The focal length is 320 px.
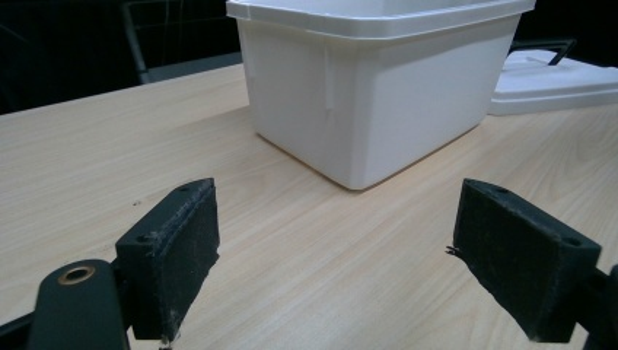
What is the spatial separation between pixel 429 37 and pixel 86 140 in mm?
362

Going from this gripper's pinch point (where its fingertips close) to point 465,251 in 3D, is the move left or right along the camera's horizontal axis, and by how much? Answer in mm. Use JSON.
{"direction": "right", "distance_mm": 37}

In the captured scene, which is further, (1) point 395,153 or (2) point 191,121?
(2) point 191,121

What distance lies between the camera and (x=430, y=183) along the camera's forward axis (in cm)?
27.3

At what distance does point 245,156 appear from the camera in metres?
0.32

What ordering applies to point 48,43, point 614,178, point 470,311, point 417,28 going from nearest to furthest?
point 470,311, point 417,28, point 614,178, point 48,43

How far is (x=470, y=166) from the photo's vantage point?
0.29 meters

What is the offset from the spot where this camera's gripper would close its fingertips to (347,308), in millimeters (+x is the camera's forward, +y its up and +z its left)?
(64, -68, -12)

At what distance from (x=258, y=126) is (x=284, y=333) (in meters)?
0.22

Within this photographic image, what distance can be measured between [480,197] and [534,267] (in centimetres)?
2.3

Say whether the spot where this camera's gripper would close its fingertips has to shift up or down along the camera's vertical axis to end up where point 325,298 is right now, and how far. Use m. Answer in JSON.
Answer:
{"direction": "down", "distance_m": 0.064}

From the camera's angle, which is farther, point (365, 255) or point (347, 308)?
point (365, 255)

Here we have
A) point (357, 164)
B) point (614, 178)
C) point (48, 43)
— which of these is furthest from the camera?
point (48, 43)

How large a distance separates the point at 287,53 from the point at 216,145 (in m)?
0.14

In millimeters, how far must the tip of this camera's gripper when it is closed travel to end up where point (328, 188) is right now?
156

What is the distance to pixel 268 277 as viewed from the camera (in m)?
0.20

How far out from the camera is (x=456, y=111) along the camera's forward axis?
0.30m

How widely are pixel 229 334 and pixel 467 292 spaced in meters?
0.14

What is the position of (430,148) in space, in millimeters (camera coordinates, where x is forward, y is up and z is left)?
(300, 26, -115)

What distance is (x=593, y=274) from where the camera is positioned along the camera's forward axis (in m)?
0.06

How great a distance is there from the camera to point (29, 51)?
1.16 meters

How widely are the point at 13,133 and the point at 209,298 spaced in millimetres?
365

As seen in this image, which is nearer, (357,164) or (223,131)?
(357,164)

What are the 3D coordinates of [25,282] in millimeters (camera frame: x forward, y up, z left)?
(197, -67, 177)

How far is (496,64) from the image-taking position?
1.025ft

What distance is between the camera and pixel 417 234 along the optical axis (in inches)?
8.79

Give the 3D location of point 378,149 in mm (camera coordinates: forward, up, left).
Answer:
(246, 20, -54)
